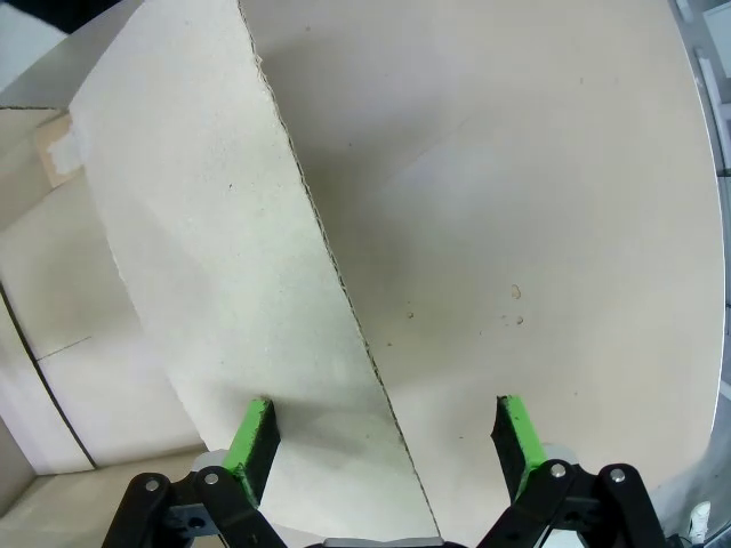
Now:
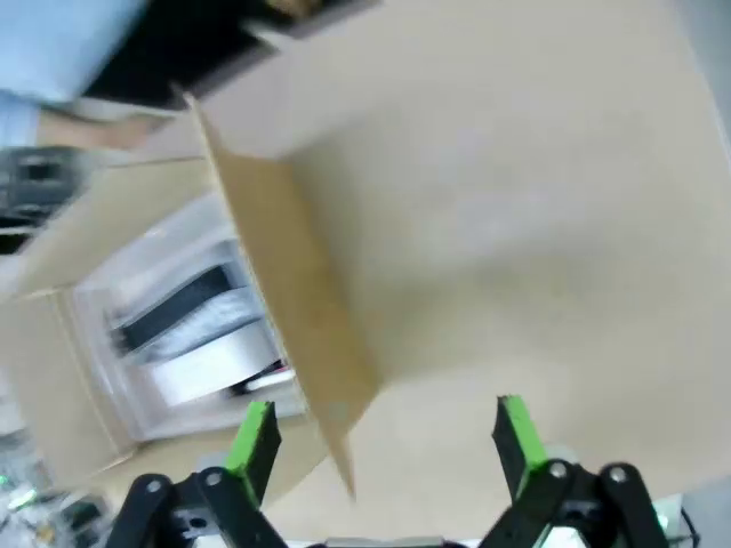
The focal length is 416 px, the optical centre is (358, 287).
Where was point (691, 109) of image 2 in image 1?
[675, 78]
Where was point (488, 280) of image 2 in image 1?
[421, 286]
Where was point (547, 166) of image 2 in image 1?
[503, 133]
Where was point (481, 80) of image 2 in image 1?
[417, 16]
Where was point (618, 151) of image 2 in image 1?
[592, 119]
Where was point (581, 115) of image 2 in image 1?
[549, 72]
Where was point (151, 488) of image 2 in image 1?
on the gripper
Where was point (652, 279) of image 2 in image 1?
[627, 278]
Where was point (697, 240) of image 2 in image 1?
[677, 231]
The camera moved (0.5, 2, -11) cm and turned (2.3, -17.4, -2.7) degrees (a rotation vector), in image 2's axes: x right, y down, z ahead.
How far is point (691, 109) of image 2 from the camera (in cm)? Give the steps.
Match in image 1: (675, 78)
Lens distortion: too large to triangulate
Depth by eye ≈ 24.5 cm
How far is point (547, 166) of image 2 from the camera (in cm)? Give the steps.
Match in image 1: (503, 133)
Lens distortion: too large to triangulate
Depth by eye ≈ 31.2 cm
